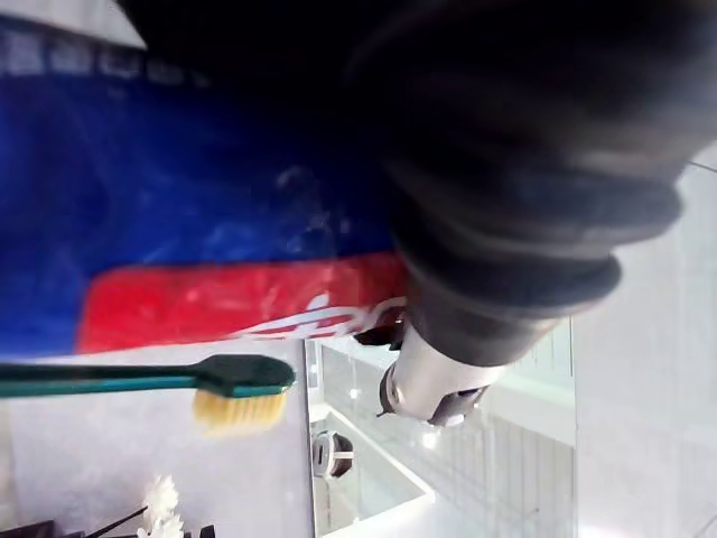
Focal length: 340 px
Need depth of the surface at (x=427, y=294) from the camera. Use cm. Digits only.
6.9

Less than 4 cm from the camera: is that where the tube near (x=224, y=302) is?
No.

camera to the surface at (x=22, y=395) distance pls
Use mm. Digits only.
57

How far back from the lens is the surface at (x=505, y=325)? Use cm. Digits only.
6.8

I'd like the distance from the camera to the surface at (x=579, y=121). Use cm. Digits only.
4.4

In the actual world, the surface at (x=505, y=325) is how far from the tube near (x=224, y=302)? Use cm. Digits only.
5.5

